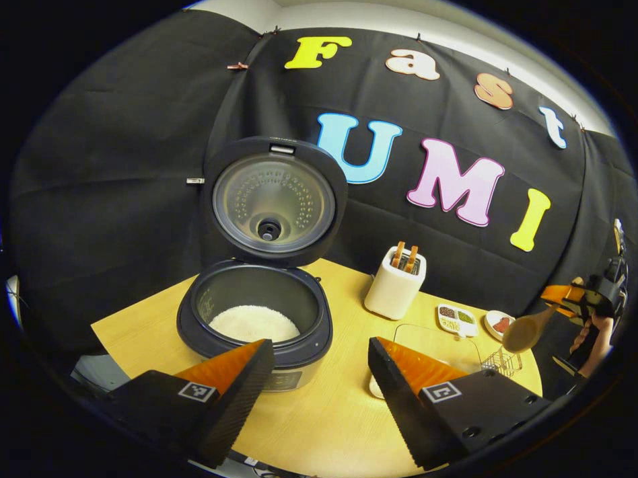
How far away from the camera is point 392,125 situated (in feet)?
2.25

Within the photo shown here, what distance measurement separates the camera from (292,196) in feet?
1.12

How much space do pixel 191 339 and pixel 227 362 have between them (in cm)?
16.3

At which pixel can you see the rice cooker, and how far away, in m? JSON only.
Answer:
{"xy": [254, 321], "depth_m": 0.373}

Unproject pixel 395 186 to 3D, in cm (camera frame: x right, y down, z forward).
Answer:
(28.4, -22.3, 74.5)

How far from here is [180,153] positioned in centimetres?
73.3

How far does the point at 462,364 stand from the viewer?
0.36 meters

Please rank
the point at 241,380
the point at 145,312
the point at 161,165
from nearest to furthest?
the point at 241,380 → the point at 145,312 → the point at 161,165

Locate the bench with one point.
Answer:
[329, 413]

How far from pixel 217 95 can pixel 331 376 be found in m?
1.32

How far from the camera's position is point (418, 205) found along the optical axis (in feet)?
2.41

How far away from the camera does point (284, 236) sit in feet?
1.28

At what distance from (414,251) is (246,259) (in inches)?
16.62

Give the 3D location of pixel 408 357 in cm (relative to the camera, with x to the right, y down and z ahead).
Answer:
(5.3, 8.0, 10.2)

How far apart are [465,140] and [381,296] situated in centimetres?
71.5

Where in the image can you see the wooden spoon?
(527, 331)

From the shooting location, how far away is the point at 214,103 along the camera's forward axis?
77.2cm

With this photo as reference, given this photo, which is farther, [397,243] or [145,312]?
[397,243]

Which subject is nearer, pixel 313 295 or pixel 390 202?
pixel 313 295

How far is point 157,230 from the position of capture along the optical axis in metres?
0.73
